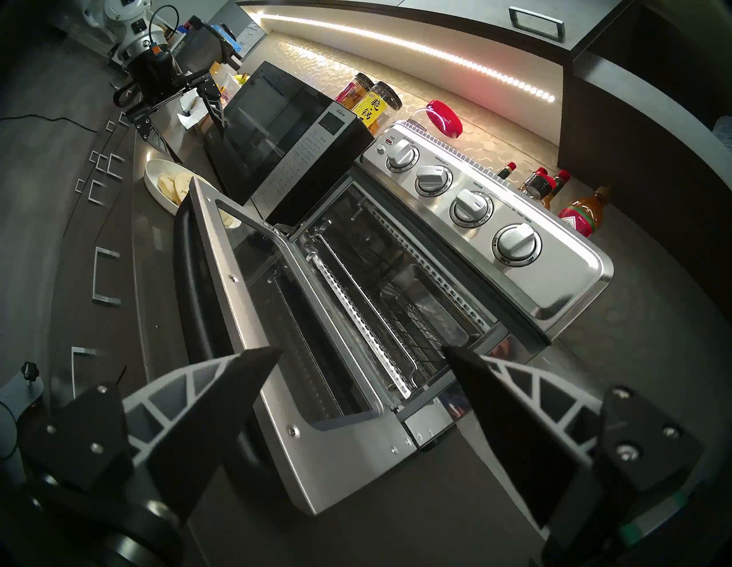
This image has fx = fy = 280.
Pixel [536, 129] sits sixty-four centimetres from the camera.
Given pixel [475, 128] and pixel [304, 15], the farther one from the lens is pixel [304, 15].
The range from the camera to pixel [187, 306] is twenty-seven centimetres.
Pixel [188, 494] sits six centimetres from the camera.
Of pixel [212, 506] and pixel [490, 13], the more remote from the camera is pixel [490, 13].
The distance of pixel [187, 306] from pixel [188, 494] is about twenty-four centimetres.
